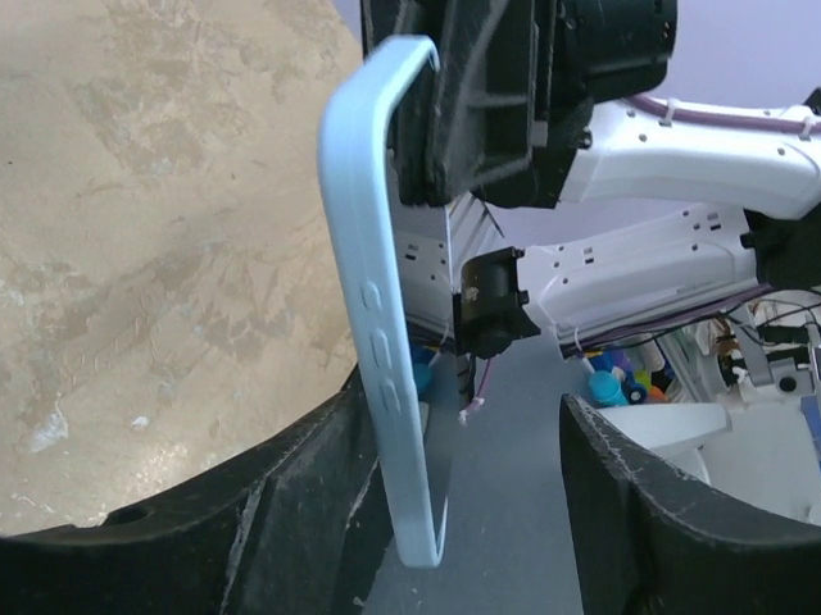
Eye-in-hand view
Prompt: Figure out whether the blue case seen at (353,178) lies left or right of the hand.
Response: Left

